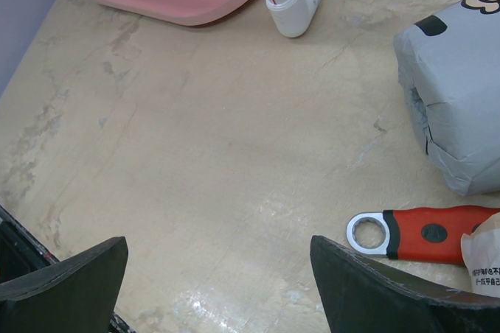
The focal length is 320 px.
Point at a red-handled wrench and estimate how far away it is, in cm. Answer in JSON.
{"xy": [425, 230], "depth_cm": 20.9}
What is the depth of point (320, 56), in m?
0.307
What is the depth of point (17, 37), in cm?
64.1
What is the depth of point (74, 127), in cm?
46.8
